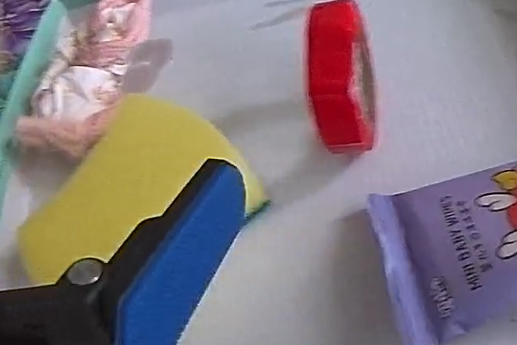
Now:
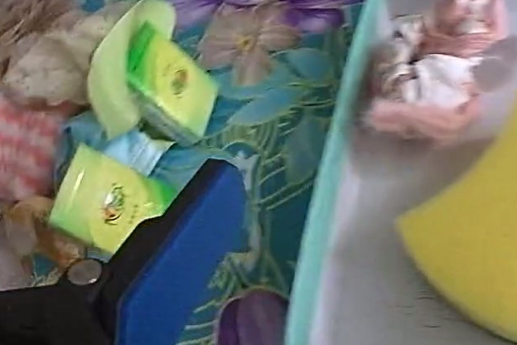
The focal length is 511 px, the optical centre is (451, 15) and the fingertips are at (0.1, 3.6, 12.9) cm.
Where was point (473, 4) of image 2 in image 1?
[117, 12]
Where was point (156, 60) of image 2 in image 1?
out of view
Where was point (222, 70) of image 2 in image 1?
out of view
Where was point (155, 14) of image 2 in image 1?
out of view
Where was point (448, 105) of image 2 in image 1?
[79, 116]
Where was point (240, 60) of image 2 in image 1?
out of view
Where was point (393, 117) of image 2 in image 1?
[31, 131]
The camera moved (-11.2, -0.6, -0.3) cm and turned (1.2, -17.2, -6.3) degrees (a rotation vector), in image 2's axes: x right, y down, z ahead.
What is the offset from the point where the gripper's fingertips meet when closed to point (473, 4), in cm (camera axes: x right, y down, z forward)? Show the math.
Match in image 1: (117, 12)
Lens distortion: too large to triangulate
Estimated depth ≈ 27.0 cm
Right of the camera = (x - centre x) × depth / focal length = (473 - 451) × 27.0 / 511 = 1.2 cm
Down from the camera = (y - centre y) × depth / focal length = (4 - 15) × 27.0 / 511 = -0.6 cm
Offset = (right, down, depth) - fingertips = (1.2, -0.6, 27.0) - (0.1, 3.6, 12.9) = (1.1, -4.2, 14.1) cm
Between the fingers? no
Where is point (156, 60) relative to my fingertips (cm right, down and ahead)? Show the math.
Match in image 1: out of view, so can't triangulate
Estimated depth ≈ 25.2 cm
Right of the camera ≈ -16.7 cm
Down from the camera ≈ 2.6 cm
Offset = (right, down, depth) - fingertips = (-16.7, 2.6, 25.2) - (0.1, 3.6, 12.9) = (-16.8, -1.0, 12.3) cm
Between the fingers? no
